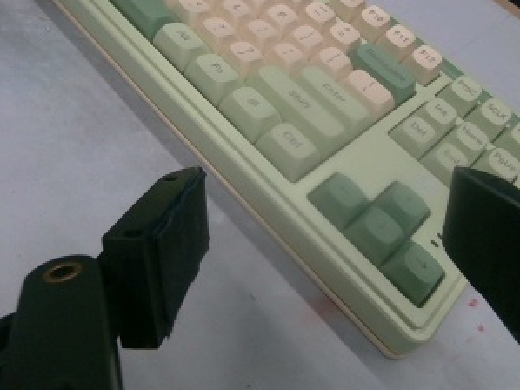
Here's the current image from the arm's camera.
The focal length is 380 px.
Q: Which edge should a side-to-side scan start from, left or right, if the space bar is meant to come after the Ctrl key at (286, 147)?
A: right
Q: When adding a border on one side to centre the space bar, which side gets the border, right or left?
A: left
